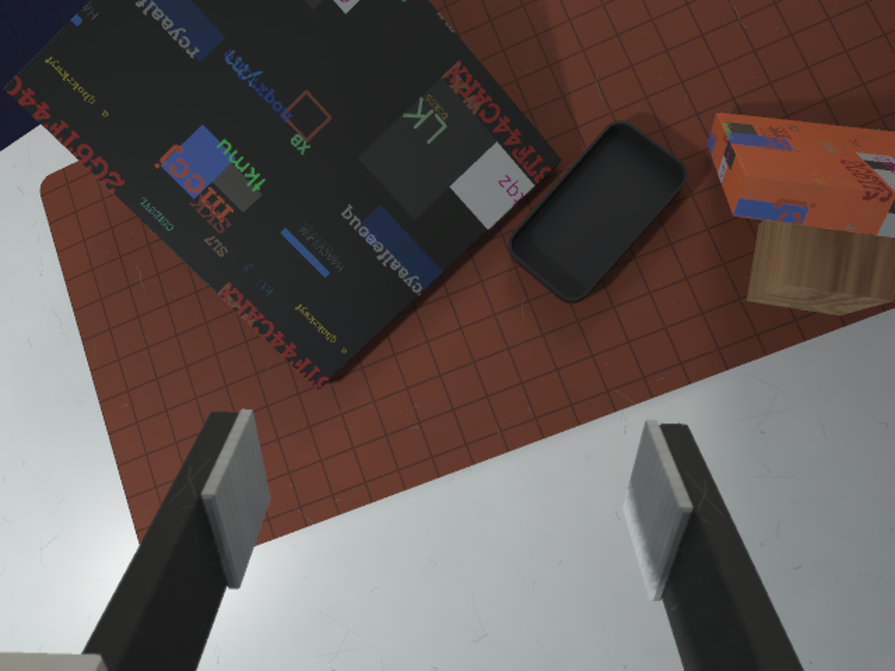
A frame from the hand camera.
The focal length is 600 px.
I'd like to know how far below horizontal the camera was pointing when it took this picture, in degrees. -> 79 deg
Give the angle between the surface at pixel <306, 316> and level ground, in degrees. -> 22 deg
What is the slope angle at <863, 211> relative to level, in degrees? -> 39 deg
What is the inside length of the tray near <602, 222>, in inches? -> 3.5in
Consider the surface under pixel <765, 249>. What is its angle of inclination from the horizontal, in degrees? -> 90 deg
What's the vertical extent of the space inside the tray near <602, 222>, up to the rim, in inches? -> 0.4in
